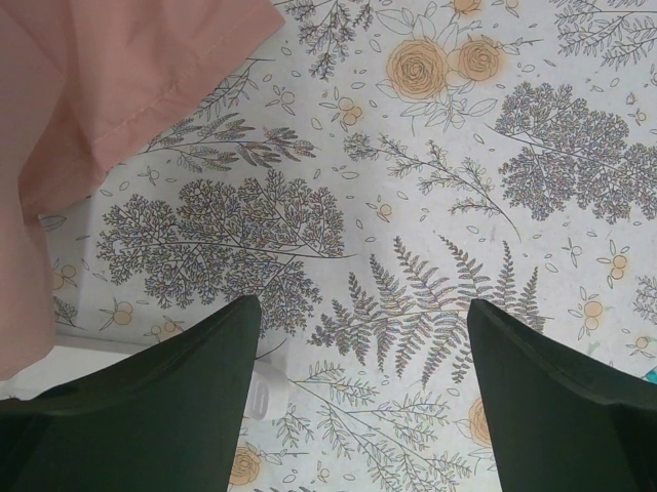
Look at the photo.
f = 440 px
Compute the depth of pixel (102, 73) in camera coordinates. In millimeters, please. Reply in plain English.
The z-distance from the camera to pixel (102, 73) is 280 mm.
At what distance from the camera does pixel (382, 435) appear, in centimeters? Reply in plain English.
In this image, the depth of pixel (382, 435) is roughly 28.9 cm.
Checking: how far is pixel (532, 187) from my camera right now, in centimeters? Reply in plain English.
Pixel (532, 187) has a depth from the camera of 27.9 cm.
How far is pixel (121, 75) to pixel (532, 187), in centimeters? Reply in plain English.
The actual distance between pixel (121, 75) and pixel (532, 187) is close to 26.6 cm.
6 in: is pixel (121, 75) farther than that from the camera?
Yes
